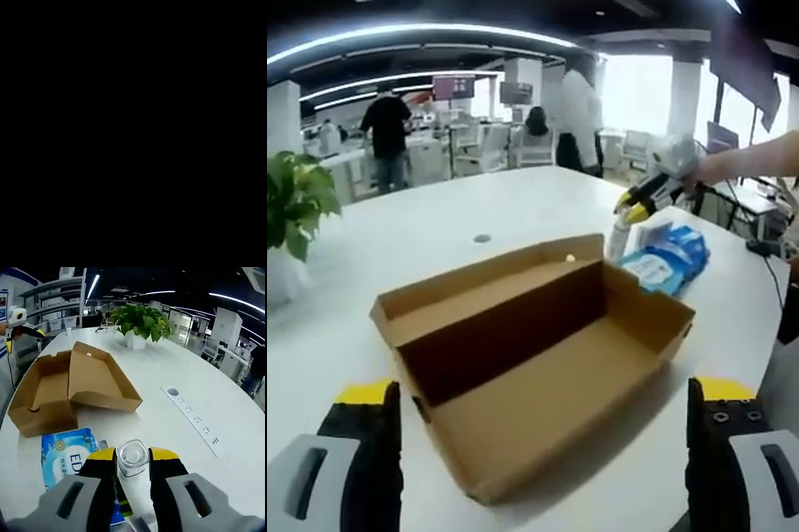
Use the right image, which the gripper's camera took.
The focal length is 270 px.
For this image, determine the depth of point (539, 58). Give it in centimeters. It's roughly 492.9 centimeters from the lens.
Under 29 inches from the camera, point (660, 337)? yes
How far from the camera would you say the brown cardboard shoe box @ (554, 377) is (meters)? Looks like 0.300 meters.
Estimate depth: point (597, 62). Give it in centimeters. About 449.1 centimeters from the camera.
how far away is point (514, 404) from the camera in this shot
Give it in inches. It's 10.5 inches away.
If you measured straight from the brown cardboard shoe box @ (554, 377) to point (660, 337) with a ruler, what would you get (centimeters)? Roughly 15.0 centimeters in a straight line.
